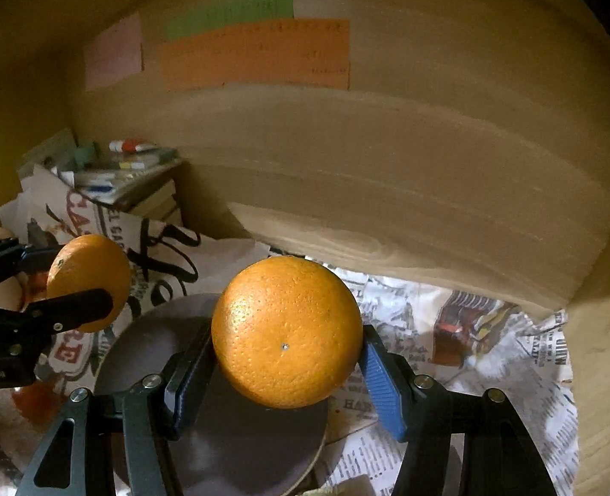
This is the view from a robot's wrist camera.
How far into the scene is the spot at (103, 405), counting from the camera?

5 centimeters

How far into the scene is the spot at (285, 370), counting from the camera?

8 centimeters

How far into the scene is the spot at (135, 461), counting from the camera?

3 centimeters

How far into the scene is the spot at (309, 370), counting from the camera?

9 centimeters

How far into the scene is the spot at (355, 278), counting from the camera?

28 centimeters

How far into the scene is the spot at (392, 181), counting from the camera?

22 centimeters

